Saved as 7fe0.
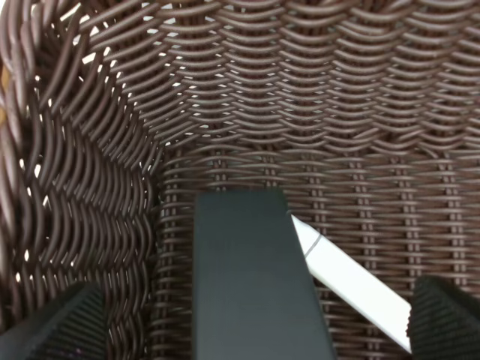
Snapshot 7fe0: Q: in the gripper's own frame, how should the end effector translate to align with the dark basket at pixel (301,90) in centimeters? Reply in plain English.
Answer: 2.1 centimetres right and 3.8 centimetres up, roughly.
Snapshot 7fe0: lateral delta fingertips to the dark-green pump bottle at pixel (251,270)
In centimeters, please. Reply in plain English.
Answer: 0.1 centimetres left, more or less.
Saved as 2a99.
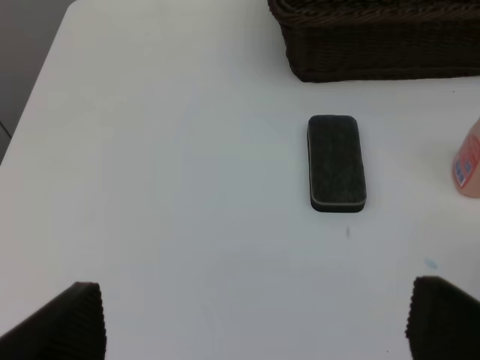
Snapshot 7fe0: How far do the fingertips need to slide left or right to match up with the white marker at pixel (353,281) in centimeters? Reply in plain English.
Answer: Something like 4.2 centimetres right.
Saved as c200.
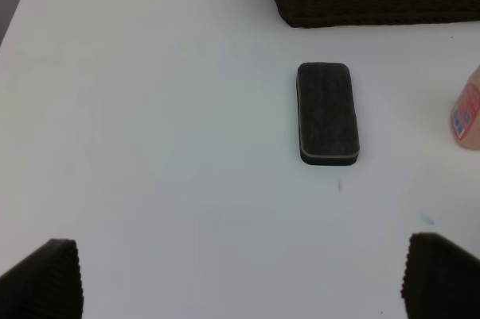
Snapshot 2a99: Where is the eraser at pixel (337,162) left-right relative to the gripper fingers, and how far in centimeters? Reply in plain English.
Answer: 8.8 centimetres right, more or less.
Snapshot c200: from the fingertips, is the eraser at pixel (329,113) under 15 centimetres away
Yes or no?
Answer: no
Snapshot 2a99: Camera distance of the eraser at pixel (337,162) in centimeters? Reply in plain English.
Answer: Estimated at 43.9 centimetres.
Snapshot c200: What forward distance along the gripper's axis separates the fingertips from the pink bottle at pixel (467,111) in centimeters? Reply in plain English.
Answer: About 28.1 centimetres along the axis.
